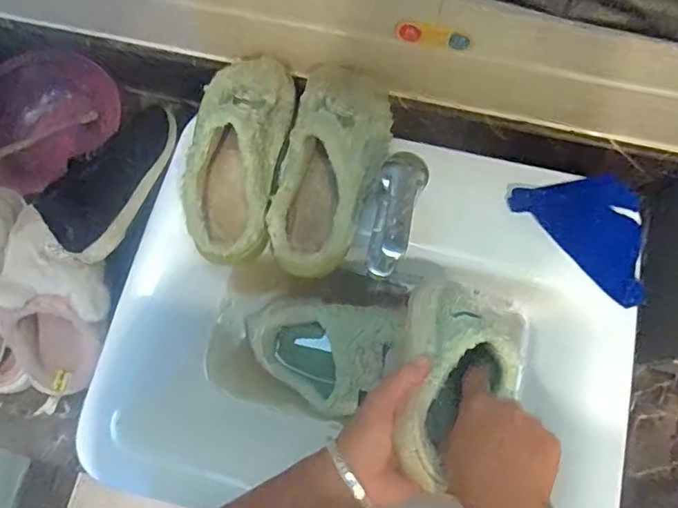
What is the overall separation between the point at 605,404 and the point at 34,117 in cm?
77.8

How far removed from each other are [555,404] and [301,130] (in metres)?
0.396

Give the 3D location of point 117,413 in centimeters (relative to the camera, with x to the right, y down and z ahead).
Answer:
(-22.7, 16.4, 55.6)

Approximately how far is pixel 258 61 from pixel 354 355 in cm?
35.0

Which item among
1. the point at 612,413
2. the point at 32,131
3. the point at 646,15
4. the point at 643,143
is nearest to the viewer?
the point at 646,15

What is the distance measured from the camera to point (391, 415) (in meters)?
0.420

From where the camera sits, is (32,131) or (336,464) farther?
(32,131)

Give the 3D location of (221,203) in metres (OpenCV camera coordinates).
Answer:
(-0.129, -0.056, 0.593)

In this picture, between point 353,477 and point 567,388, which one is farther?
point 567,388

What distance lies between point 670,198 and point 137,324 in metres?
0.635

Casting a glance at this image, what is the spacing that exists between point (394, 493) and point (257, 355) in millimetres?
251

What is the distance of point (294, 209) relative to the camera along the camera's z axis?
0.578m

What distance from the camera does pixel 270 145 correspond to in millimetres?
591

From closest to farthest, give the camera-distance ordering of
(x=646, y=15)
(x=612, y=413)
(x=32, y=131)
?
(x=646, y=15)
(x=612, y=413)
(x=32, y=131)

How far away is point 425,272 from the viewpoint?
2.041ft

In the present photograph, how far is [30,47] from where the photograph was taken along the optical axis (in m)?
0.707

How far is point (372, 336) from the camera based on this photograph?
0.623 meters

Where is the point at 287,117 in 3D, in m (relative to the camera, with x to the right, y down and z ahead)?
(-0.058, -0.152, 0.604)

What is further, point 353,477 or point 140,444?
point 140,444

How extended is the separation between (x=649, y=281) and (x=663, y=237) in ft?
0.185

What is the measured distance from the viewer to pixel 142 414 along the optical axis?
56.9 cm

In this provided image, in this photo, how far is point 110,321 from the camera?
58.1cm

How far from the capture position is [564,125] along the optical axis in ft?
2.021
